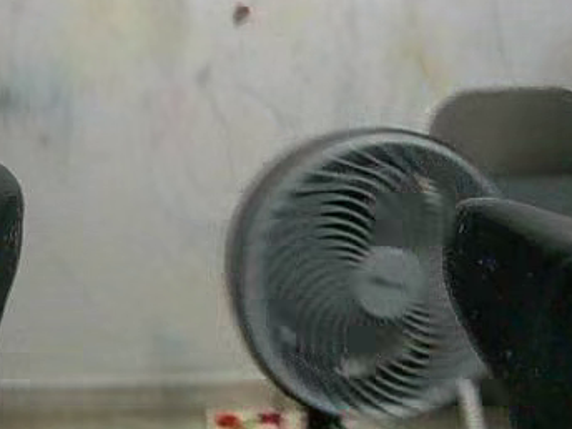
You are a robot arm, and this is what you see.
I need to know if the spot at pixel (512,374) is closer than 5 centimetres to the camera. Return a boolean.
false
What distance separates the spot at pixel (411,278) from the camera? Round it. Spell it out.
sixty-three centimetres
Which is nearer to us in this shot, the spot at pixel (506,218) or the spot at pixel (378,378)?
the spot at pixel (506,218)
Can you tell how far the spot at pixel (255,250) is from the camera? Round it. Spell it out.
fifty-eight centimetres
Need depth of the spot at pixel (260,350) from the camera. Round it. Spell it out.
fifty-nine centimetres
